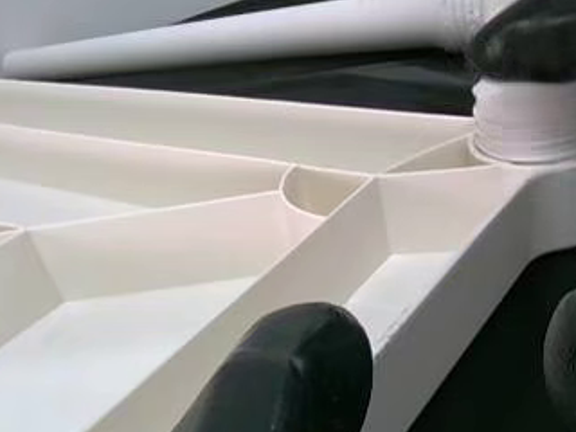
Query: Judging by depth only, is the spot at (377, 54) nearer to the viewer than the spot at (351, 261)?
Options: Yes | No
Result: No
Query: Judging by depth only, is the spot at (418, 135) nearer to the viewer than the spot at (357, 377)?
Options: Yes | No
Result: No
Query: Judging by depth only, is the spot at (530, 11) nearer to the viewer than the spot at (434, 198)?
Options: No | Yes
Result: Yes
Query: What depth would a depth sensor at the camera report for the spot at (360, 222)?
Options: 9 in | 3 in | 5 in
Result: 9 in
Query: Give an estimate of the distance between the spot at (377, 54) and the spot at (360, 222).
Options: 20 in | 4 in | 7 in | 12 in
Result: 12 in
